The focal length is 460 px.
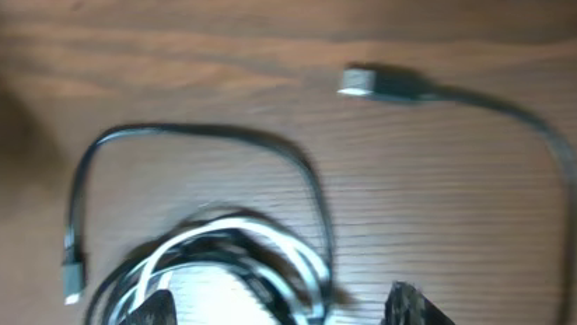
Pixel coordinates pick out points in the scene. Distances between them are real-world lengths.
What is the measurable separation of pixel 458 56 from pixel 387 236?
0.099 meters

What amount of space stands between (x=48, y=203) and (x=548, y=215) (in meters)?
0.277

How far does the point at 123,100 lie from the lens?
0.253 m

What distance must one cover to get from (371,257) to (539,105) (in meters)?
0.114

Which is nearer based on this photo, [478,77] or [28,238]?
[478,77]

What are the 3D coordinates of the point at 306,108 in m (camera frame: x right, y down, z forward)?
(0.009, -0.028, 0.242)

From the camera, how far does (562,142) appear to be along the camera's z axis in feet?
0.755

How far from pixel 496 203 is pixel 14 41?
0.923 ft

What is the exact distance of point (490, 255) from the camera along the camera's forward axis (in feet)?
0.786

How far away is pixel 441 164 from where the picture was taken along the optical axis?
0.238 metres

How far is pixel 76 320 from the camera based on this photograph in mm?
271

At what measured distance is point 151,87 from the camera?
0.250 m

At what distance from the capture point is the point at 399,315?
0.081 m

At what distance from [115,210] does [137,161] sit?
33mm

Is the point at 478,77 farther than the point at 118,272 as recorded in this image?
No

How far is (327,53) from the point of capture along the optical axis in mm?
238

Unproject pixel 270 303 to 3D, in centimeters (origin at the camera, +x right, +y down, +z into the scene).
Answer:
(-1.0, 7.8, 25.0)

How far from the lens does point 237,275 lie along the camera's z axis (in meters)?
0.254

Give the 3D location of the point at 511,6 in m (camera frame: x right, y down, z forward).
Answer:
(0.109, -0.076, 0.226)

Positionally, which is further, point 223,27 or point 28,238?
point 28,238

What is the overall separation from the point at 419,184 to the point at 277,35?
107 millimetres
